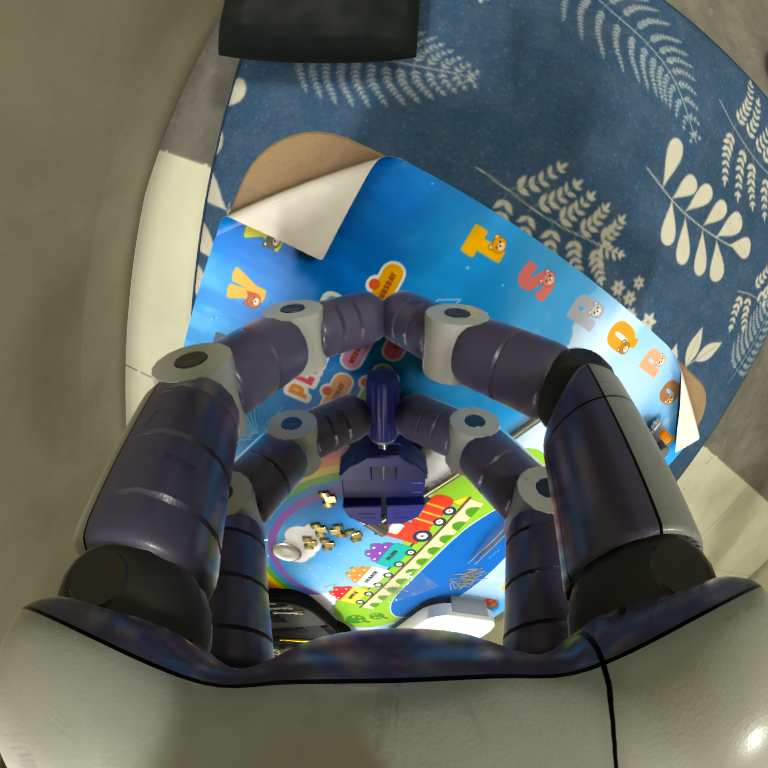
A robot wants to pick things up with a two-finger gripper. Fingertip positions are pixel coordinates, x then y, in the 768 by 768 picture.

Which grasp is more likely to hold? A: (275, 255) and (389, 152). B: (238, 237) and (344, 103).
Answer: A

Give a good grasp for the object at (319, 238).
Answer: [[293, 165], [332, 272]]

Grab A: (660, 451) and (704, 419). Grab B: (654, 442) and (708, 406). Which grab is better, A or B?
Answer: A

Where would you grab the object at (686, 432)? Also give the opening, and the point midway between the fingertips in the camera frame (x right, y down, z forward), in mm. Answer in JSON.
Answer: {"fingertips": [[665, 421], [695, 400]], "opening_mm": 34, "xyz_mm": [245, 22, 253]}

